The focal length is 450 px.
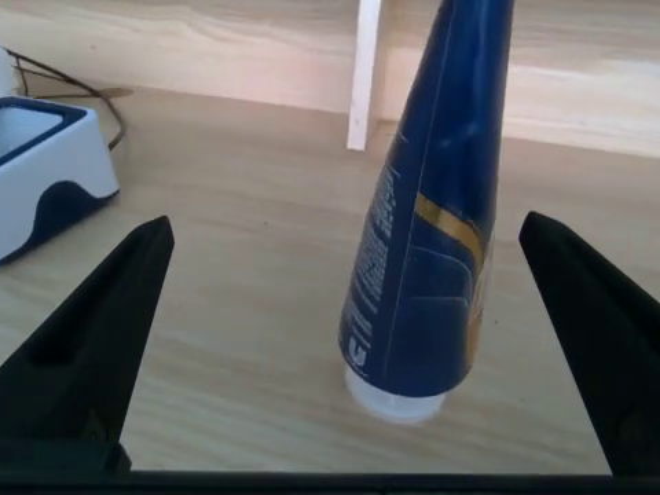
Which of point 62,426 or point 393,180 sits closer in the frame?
point 62,426

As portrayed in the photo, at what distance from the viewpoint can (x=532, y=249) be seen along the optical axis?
0.369 ft

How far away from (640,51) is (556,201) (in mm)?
173

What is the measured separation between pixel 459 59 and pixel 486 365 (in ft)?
0.573

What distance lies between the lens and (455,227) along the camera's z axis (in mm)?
125

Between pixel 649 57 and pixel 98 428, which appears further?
pixel 649 57

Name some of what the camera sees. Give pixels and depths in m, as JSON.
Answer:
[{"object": "tube", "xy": [421, 261], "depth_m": 0.134}]

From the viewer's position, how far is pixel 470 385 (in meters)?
0.222

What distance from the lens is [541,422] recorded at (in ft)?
0.680

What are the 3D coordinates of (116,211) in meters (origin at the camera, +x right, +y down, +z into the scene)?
(-0.162, -0.028, 0.336)

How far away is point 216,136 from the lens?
1.531 feet

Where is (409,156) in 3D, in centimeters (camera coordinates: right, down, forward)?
(2.1, -2.4, 12.1)

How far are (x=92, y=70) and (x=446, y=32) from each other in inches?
25.64

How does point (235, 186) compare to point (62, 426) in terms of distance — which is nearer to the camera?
point (62, 426)

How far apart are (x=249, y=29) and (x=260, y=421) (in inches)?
18.27

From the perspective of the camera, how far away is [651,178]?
0.422 metres

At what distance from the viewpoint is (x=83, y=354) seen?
0.075 m

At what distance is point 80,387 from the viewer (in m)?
0.070
